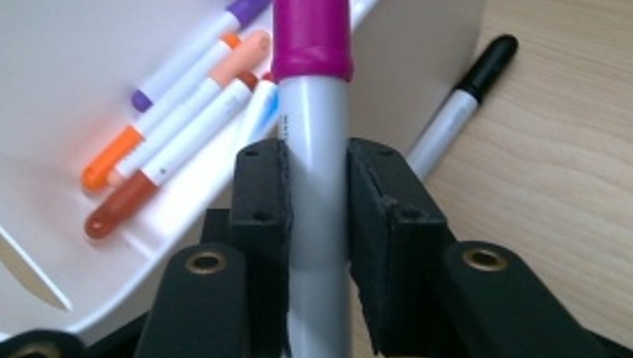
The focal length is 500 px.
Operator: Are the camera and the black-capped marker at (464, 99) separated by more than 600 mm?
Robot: no
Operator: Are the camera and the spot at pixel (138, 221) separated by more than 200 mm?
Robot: yes
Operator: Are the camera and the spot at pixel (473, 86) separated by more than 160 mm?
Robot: yes
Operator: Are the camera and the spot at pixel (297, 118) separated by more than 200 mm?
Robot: no
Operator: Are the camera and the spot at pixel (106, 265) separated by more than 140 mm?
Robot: yes
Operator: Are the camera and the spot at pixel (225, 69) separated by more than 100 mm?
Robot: yes
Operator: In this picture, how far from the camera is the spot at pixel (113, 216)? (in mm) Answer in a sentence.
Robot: The camera is 277 mm from the spot at pixel (113, 216).
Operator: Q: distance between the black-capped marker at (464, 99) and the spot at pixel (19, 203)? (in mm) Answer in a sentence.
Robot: I'd say 240 mm.
